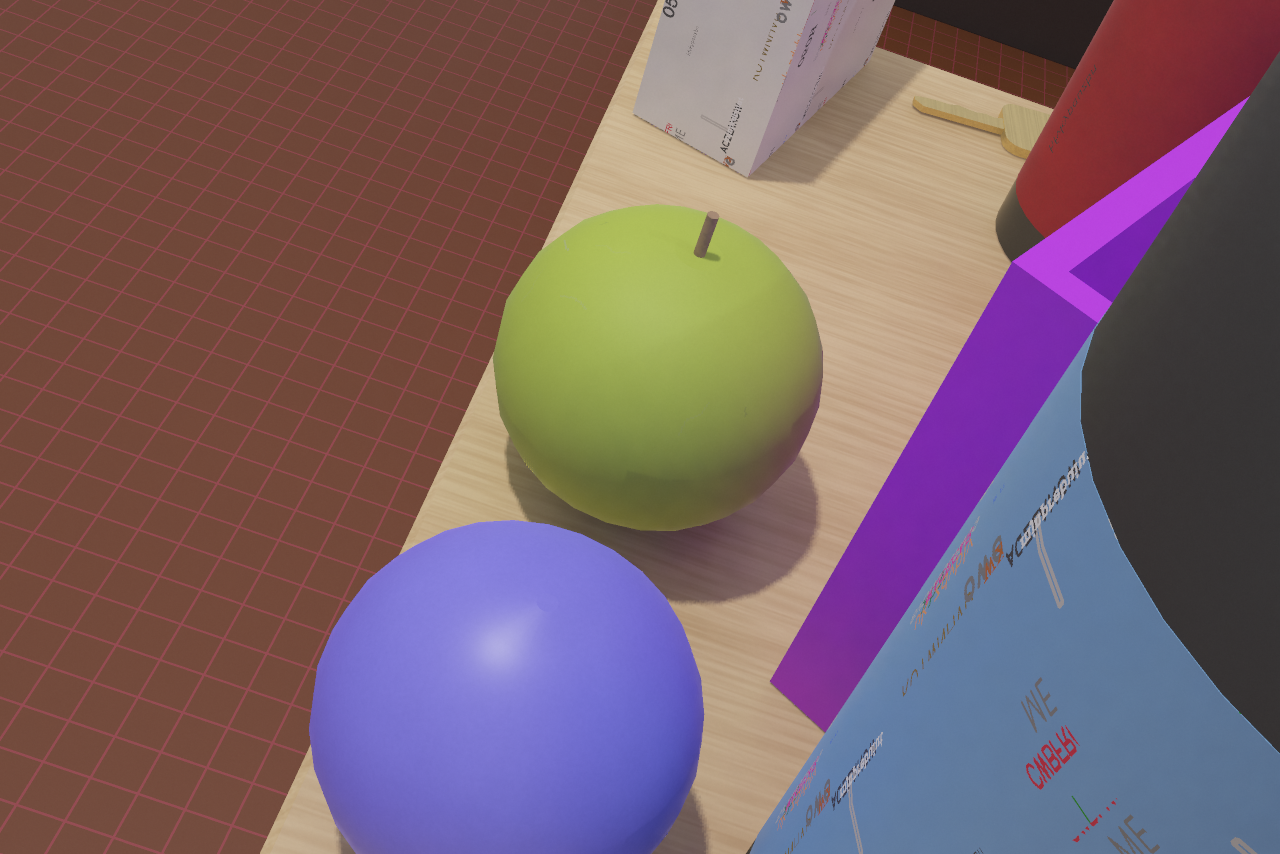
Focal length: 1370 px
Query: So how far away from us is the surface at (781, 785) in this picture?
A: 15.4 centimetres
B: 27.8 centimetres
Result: B
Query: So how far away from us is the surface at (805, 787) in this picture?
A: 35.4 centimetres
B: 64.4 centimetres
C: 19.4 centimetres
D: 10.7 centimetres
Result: C
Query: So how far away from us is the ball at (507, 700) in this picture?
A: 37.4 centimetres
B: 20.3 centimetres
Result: B
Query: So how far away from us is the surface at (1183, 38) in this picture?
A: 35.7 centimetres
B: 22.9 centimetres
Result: A
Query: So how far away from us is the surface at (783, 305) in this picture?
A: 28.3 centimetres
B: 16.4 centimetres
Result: A
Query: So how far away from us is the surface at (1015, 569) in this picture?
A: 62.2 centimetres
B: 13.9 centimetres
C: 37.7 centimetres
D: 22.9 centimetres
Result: B
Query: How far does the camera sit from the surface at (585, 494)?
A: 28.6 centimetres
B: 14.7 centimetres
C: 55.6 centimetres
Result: A
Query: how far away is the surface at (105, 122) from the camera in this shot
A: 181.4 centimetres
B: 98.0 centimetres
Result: A
